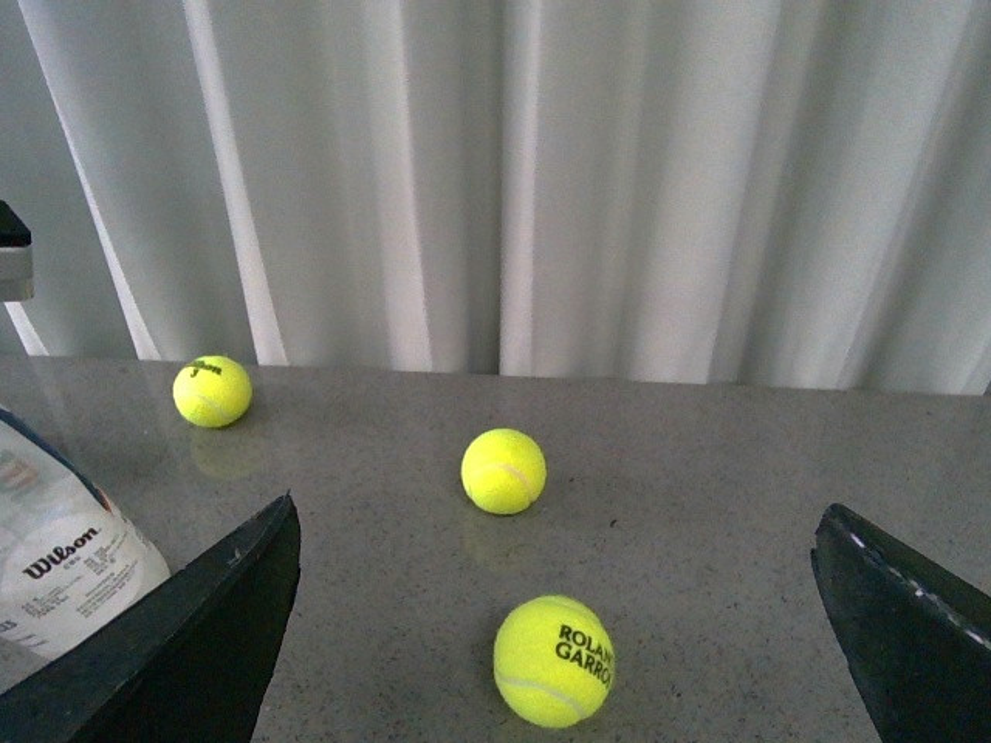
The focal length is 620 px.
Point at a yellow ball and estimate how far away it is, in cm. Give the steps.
Pixel: (211, 387)
Edges: (212, 356), (212, 426)
Size in pixels = 426 - 356 = 70 px
True size ≈ 6.5 cm
Distance = focal length · true size / size in pixels = 620 · 6.5 / 70 = 57.6 cm
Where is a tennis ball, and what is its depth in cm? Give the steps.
Pixel: (552, 657)
Edges: (494, 661), (613, 661)
Size in pixels = 613 - 494 = 119 px
True size ≈ 6.5 cm
Distance = focal length · true size / size in pixels = 620 · 6.5 / 119 = 33.9 cm
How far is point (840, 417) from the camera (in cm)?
62.7
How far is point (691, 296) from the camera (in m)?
0.634
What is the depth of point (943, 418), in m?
0.625
